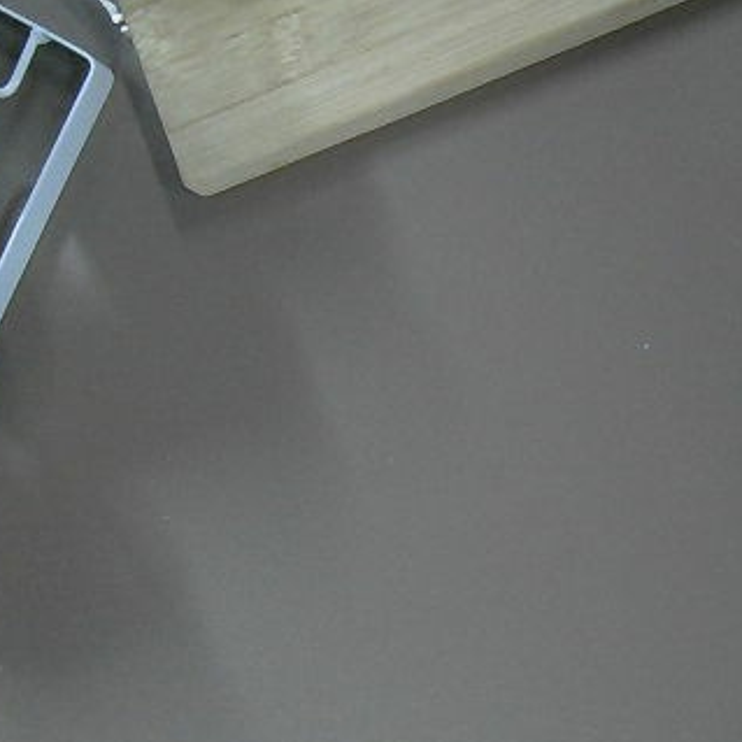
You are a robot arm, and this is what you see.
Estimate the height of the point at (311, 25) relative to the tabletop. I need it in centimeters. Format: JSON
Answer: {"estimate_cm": 1.8}
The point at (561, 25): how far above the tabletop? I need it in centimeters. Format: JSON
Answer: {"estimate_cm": 1.5}
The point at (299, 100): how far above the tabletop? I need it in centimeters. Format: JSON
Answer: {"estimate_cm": 1.7}
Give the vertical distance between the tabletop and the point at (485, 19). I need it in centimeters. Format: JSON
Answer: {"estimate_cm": 1.7}
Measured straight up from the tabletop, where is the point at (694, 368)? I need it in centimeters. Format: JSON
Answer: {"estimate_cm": 0.0}
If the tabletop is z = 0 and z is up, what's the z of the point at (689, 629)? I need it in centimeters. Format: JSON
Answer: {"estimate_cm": 0.0}
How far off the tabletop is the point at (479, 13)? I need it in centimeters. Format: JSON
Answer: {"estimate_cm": 1.7}
